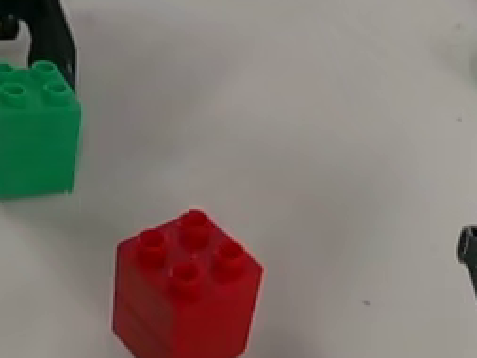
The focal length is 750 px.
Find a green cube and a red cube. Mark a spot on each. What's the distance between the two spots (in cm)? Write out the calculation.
Green cube: at (27, 104), depth: about 26.6 cm
Red cube: at (185, 287), depth: about 20.2 cm
Gap in the image plane: about 8.0 cm
Depth gap = 26.6 - 20.2 = 6.4 cm
Total distance = sqrt(gap in the image plane^2 + depth gap^2) = sqrt(8.0^2 + 6.4^2) = 10.2 cm
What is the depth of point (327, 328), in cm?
24.9
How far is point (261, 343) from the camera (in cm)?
24.1
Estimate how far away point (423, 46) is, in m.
0.426
